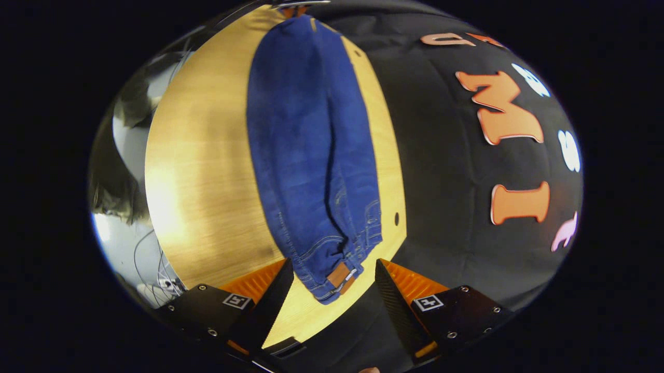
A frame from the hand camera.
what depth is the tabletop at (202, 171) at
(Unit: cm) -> 11.2 centimetres.
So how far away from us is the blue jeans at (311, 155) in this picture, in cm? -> 21.2 centimetres.
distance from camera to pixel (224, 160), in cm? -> 13.0 centimetres.
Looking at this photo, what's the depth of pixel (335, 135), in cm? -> 25.7 centimetres.
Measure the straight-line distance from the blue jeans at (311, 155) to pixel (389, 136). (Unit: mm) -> 407 millimetres.
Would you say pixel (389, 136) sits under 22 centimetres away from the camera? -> No.
